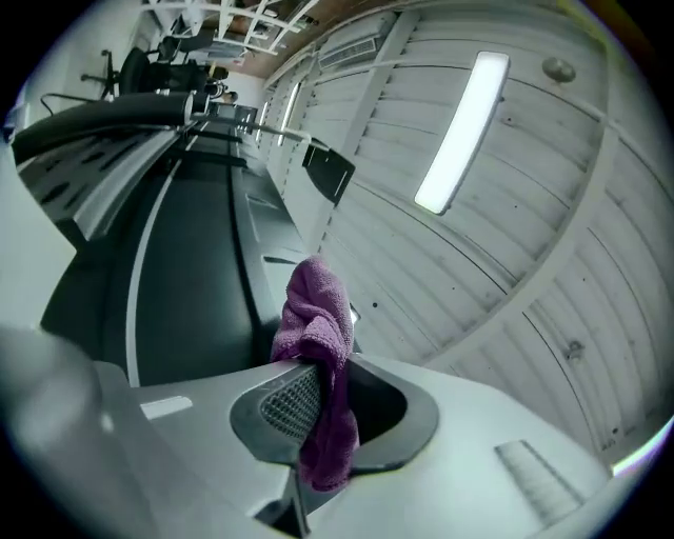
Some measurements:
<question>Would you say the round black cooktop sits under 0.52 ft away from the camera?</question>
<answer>I can't find the round black cooktop in this picture.</answer>
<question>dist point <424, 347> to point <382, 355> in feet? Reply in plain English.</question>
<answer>As the crow flies, point <424, 347> to point <382, 355> is 1.8 ft.</answer>
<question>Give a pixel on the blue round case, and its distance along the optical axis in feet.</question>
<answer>I can't tell, because I don't see any blue round case.</answer>
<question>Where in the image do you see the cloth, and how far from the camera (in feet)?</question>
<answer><315, 336>, 0.3 ft</answer>
